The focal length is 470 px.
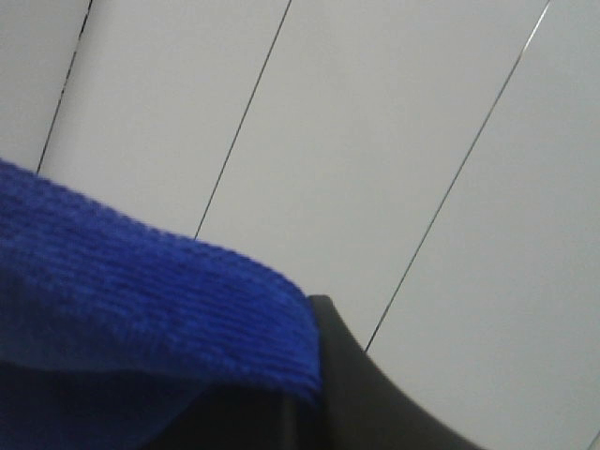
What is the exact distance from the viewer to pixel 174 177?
103.5 cm

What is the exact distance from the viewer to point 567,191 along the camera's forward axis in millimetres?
833

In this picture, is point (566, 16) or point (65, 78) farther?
point (65, 78)

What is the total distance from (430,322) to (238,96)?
59.8cm

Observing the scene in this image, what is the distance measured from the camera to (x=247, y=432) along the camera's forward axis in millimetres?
63

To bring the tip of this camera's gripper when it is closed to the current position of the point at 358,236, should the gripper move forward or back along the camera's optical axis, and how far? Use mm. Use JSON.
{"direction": "forward", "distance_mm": 808}

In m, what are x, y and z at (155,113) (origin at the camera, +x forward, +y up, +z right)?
(1.023, 0.206, -0.315)

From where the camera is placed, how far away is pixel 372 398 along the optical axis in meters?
0.073

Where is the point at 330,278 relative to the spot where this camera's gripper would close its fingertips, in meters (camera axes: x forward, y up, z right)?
(0.842, -0.113, 0.062)

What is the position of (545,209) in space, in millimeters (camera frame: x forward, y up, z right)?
(845, -1, 437)

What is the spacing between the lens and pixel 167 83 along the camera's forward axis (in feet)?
3.296

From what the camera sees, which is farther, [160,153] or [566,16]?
[160,153]

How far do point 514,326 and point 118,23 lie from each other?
100.9 cm

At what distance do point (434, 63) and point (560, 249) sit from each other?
1.325 feet

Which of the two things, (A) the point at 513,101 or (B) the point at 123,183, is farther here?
(B) the point at 123,183

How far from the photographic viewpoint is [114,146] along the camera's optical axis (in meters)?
1.060

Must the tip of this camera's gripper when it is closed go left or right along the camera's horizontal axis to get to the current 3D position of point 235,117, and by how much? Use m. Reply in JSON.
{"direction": "left", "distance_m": 0.135}

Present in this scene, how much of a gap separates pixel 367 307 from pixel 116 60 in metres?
0.751

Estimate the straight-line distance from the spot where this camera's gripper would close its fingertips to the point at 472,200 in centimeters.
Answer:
81.7

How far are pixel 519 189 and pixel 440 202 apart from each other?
138 mm

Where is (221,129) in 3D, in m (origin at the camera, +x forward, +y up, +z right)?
(0.991, 0.167, -0.166)

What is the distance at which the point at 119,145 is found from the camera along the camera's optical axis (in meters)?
1.056

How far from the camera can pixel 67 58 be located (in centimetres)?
106.7

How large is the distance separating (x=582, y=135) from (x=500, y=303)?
1.086 feet

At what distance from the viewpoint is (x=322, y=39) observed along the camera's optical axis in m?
0.896
